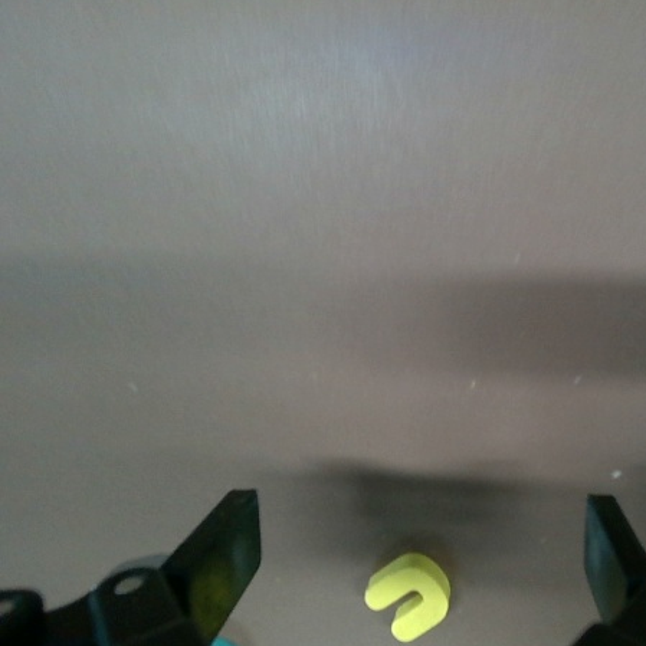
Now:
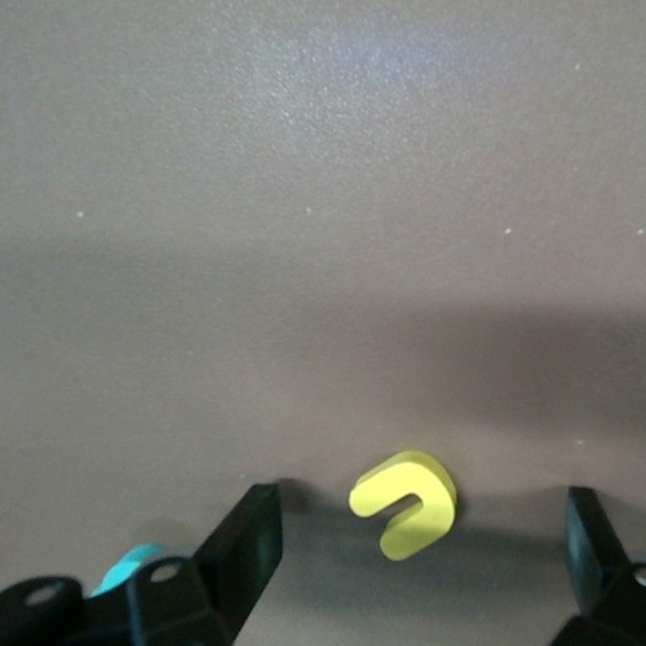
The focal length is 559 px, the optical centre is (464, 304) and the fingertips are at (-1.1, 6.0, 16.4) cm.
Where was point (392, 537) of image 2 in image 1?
[400, 624]
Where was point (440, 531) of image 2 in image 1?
[439, 617]
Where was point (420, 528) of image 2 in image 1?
[422, 616]
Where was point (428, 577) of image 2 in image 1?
out of view
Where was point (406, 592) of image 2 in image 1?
out of view
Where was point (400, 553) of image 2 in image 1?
[408, 636]
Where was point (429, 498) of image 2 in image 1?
[427, 594]
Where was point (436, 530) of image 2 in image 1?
[435, 617]
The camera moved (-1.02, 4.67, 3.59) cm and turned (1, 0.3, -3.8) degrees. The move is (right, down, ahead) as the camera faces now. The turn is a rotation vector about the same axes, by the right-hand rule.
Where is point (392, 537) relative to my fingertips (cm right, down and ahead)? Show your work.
In image 1: (400, 624)
Lens distortion: small
With the camera's turn undone = (400, 624) rotated by (-1, -0.3, 3.8) degrees = (375, 632)
Shift in y = 632 - 537 = 95 px
Pixels from centre = 632 - 304 = 328 px
Depth = (focal length × move down - pixels from centre × move ahead) / shift = (559 × 4.67 - 328 × 3.59) / 95 = (2610.53 - 1177.52) / 95 = 1433.01 / 95 = 15.1 cm
Right of the camera = (x - centre x) × depth / focal length = (392 - 464) × 15.1 / 559 = -1.9 cm
Down from the camera = (y - centre y) × depth / focal length = (537 - 304) × 15.1 / 559 = 6.3 cm
Offset = (right, down, depth) - fingertips = (-1.9, 6.3, 15.1) - (-1.1, 6.0, 16.4) = (-0.8, 0.3, -1.3) cm
Would the fingertips close on that exact spot? yes
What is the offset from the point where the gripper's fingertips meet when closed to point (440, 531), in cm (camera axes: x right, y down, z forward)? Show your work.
In image 1: (439, 617)
Lens distortion: small
With the camera's turn undone = (439, 617) rotated by (-1, -0.3, 3.8) degrees = (415, 628)
Shift in y = 628 - 531 = 97 px
Pixels from centre = 628 - 304 = 324 px
Depth = (focal length × move down - pixels from centre × move ahead) / shift = (559 × 4.67 - 324 × 3.59) / 97 = (2610.53 - 1163.16) / 97 = 1447.37 / 97 = 14.9 cm
Right of the camera = (x - centre x) × depth / focal length = (440 - 464) × 14.9 / 559 = -0.6 cm
Down from the camera = (y - centre y) × depth / focal length = (531 - 304) × 14.9 / 559 = 6.1 cm
Offset = (right, down, depth) - fingertips = (-0.6, 6.1, 14.9) - (-1.1, 6.0, 16.4) = (0.5, 0.1, -1.5) cm
Would the fingertips close on that exact spot? yes
